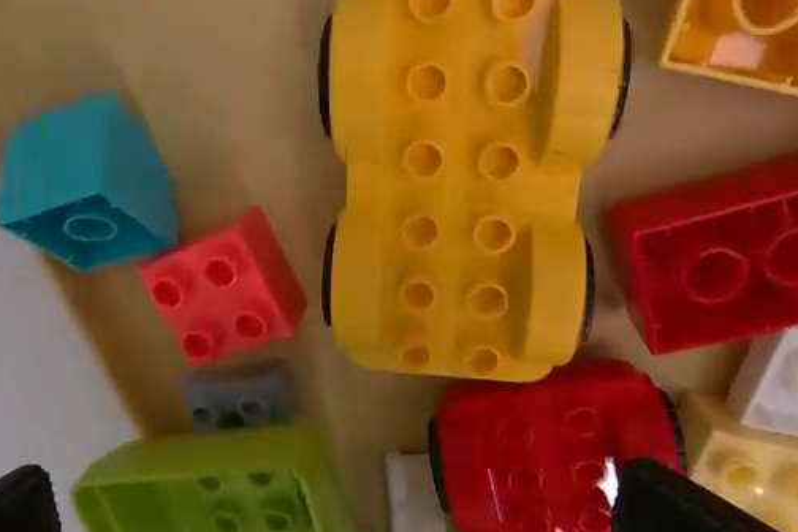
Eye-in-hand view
Q1. pointing line of jaws within 2.1 centimetres of the yellow car at pixel (x=455, y=171)
Answer in JSON.
A1. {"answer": false}

Q2. pointing line of jaws within 4 centimetres of the red car at pixel (x=542, y=496)
Answer in JSON.
A2. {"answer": false}

